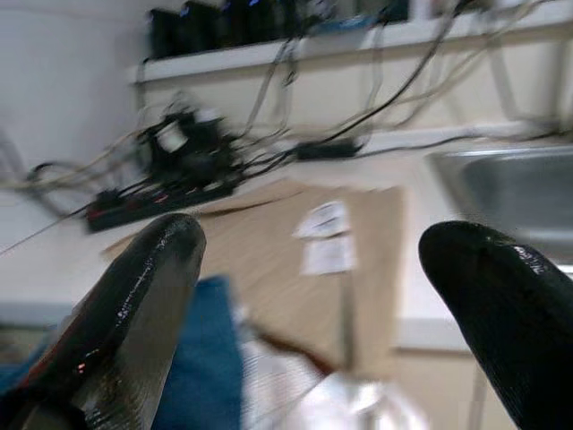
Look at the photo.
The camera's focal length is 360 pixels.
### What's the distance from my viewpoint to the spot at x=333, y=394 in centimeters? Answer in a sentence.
In camera coordinates, the spot at x=333, y=394 has a depth of 24.4 cm.

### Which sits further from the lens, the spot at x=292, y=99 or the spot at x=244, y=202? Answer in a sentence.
Given the spot at x=244, y=202 and the spot at x=292, y=99, the farther one from the lens is the spot at x=292, y=99.

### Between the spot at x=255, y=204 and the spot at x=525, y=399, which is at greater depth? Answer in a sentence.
In terms of distance to the camera, between the spot at x=255, y=204 and the spot at x=525, y=399 the larger belongs to the spot at x=255, y=204.

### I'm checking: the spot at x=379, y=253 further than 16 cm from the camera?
yes

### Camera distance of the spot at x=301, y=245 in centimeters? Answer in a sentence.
The picture puts the spot at x=301, y=245 at a depth of 43.0 cm.

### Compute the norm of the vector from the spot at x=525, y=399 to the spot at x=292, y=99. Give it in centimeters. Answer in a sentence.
The actual distance between the spot at x=525, y=399 and the spot at x=292, y=99 is close to 72.8 cm.

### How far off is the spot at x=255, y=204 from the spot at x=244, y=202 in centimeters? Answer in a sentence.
The direct distance between the spot at x=244, y=202 and the spot at x=255, y=204 works out to 1.8 cm.

